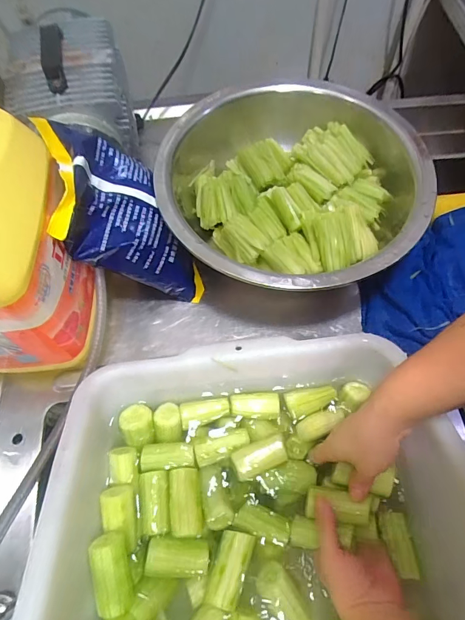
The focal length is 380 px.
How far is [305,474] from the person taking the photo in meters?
0.441

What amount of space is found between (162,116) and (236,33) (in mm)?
341

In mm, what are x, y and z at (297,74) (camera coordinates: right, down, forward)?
(187, -681, 1111)

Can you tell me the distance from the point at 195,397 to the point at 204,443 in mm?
55

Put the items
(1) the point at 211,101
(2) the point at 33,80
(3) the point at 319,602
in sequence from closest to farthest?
(3) the point at 319,602 → (2) the point at 33,80 → (1) the point at 211,101

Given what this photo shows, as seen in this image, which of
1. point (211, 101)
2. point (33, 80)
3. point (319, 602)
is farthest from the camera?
point (211, 101)

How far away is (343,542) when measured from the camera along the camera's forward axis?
391mm

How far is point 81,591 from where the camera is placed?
0.376 metres

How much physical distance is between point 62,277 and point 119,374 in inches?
4.93

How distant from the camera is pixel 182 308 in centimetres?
51.0

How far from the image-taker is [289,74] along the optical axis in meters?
1.080

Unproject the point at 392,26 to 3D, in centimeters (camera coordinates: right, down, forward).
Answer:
(33.6, -59.6, 80.6)

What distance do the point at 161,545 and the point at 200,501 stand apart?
56 millimetres

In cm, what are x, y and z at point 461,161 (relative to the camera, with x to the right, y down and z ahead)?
(38.6, -25.0, 64.6)

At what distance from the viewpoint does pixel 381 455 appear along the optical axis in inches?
14.30

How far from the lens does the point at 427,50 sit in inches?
30.93

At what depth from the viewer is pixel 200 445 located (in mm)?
442

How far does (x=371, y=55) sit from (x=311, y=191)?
50.8 cm

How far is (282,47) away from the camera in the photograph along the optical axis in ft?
3.070

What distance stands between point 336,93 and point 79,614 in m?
0.692

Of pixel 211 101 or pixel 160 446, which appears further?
pixel 211 101

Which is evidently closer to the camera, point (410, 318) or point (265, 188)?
point (410, 318)

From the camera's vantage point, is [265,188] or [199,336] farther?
[265,188]
